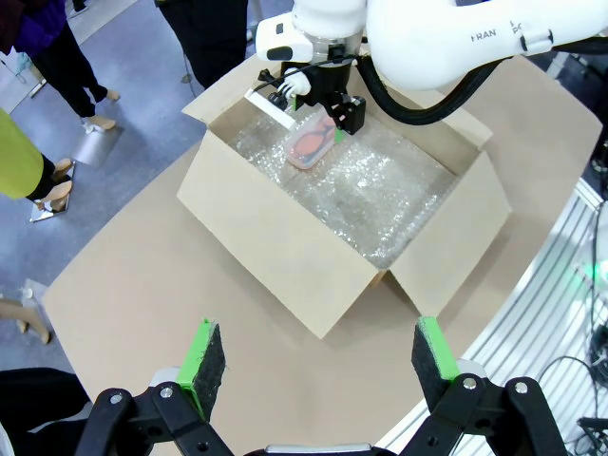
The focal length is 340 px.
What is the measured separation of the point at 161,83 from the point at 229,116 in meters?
1.787

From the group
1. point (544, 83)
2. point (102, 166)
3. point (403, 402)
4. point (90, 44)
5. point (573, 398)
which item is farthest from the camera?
point (90, 44)

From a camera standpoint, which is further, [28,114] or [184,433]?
[28,114]

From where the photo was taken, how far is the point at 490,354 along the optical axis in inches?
23.09

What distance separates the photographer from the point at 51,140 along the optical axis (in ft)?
6.225

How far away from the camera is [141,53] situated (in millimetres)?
2102

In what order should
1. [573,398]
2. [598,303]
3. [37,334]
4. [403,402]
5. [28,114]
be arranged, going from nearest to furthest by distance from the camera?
[403,402] < [573,398] < [598,303] < [37,334] < [28,114]

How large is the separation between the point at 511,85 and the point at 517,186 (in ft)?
0.902

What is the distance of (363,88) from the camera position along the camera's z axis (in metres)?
0.576

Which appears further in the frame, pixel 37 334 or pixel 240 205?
pixel 37 334

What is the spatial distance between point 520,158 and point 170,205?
668mm

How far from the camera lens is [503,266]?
1.649 feet

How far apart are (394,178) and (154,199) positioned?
0.435 m

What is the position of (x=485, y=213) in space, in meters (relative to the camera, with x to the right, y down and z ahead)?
(0.276, -0.030, 0.471)

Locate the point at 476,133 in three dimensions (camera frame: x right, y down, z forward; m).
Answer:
(0.284, -0.164, 0.502)

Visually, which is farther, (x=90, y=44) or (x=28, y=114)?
(x=90, y=44)

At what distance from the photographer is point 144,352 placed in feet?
1.648

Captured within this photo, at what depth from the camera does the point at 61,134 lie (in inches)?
74.82

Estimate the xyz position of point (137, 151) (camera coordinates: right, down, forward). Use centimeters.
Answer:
(-94.7, -46.6, 176.7)

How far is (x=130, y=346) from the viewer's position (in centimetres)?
50.7

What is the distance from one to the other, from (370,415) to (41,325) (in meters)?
1.760

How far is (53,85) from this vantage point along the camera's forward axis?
1360 millimetres

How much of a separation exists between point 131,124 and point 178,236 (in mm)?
1668
